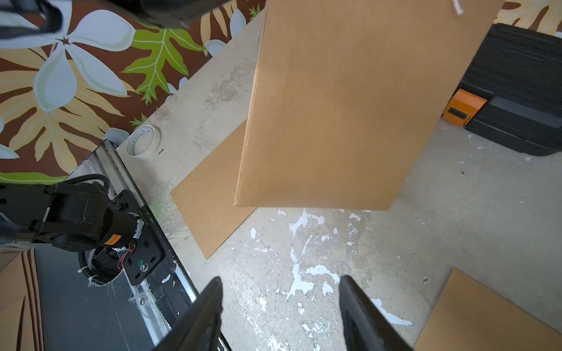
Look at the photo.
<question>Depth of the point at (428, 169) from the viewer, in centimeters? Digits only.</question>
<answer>32</answer>
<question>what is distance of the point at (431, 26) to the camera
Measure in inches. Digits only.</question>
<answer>6</answer>
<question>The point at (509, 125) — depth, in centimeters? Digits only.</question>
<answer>27</answer>
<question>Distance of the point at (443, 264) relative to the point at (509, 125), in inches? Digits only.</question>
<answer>8</answer>
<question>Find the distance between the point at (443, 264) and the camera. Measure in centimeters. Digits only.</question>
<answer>26</answer>
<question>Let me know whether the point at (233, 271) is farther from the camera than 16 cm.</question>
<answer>Yes</answer>
